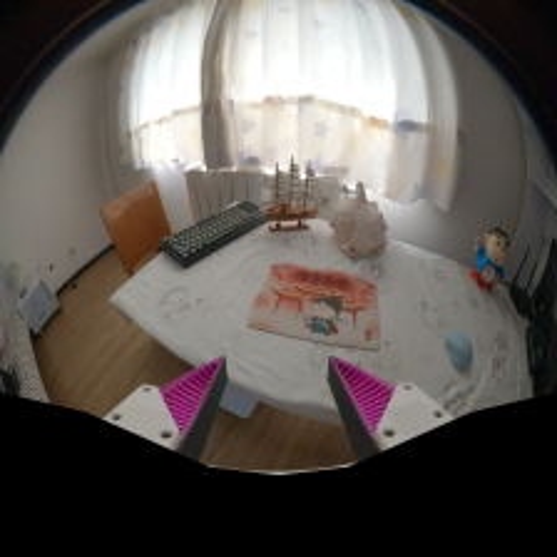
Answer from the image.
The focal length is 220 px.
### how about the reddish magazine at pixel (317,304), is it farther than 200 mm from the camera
Yep

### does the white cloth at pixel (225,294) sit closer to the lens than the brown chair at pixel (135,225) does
Yep

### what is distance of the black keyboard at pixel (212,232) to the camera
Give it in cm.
It's about 58.7 cm away.

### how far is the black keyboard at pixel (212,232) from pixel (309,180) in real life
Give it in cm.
31.5 cm

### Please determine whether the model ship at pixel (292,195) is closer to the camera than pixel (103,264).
Yep

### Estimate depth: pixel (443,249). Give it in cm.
77.4 cm or so.

